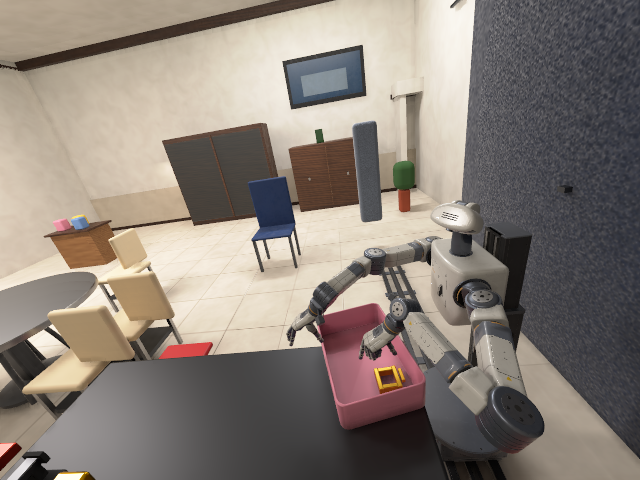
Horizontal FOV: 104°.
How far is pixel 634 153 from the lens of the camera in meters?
1.070

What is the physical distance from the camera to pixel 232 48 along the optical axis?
5423mm

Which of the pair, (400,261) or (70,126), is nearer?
(400,261)

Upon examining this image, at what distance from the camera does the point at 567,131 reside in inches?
53.68

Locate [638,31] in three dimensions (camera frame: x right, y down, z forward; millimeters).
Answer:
(1282, -839, 1005)

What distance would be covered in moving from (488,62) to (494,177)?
0.887 metres

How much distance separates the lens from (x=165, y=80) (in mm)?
5732

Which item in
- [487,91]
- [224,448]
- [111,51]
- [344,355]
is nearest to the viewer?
[224,448]

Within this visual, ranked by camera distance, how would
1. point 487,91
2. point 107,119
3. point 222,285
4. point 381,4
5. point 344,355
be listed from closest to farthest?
point 344,355 → point 487,91 → point 222,285 → point 381,4 → point 107,119

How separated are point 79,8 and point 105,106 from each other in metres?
2.252

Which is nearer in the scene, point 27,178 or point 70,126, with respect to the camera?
point 27,178

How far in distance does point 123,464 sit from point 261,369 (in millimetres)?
537

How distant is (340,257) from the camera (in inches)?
140.38

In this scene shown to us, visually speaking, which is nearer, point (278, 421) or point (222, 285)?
point (278, 421)

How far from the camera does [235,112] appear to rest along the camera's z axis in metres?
5.929

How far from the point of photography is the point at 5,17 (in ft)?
13.437

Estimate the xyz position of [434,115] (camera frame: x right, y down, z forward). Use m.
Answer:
(2.145, -2.333, 4.679)

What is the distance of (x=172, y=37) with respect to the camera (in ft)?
17.698

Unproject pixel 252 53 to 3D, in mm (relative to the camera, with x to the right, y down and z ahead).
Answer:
(-1471, -4065, 5442)

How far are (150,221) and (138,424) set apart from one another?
7.477m

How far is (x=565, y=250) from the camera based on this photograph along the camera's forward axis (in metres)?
1.470

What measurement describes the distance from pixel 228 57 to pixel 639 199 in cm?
676.4

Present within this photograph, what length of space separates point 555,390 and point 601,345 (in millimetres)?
428
